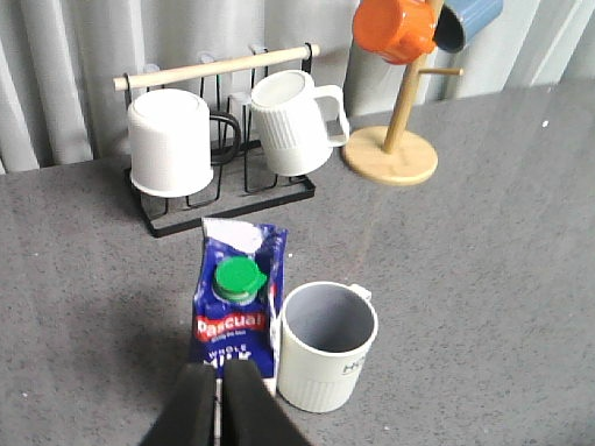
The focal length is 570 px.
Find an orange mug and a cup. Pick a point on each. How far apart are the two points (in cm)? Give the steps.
Orange mug: pixel (394, 29), depth ≈ 65.1 cm
Cup: pixel (294, 111), depth ≈ 63.0 cm
Difference in the image plane ≈ 15.0 cm
Depth difference = 65.1 - 63.0 = 2.1 cm
Total distance = √(difference in the image plane² + depth difference²) = √(15.0² + 2.1²) = 15.1 cm
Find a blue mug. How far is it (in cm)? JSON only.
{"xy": [464, 18], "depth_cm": 68.1}
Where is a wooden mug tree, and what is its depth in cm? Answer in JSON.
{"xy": [389, 154], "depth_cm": 81.8}
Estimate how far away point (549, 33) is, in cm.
86.6
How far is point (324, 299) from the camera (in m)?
0.53
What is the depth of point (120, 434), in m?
0.51
